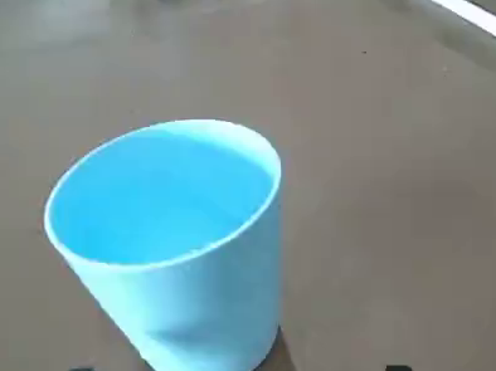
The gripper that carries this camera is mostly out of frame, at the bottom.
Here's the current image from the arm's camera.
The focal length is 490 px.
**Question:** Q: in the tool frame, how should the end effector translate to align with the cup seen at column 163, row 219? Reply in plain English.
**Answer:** The gripper is lined up with the cup seen at column 163, row 219 once it moves 1.4 inches left and 1.6 inches up.

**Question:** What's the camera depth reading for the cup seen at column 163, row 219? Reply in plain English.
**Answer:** The cup seen at column 163, row 219 has a depth from the camera of 7.8 inches.

